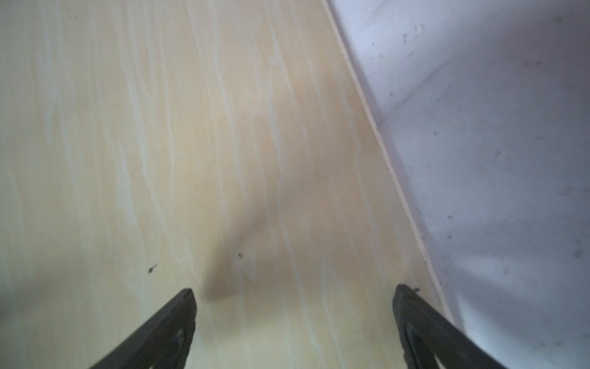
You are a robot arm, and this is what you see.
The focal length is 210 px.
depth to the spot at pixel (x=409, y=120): 4 in
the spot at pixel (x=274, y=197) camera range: 4 in
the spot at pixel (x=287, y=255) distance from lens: 4 in
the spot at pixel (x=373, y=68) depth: 5 in
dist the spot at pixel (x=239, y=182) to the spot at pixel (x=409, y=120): 4 in
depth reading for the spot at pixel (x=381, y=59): 5 in
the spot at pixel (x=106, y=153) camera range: 5 in
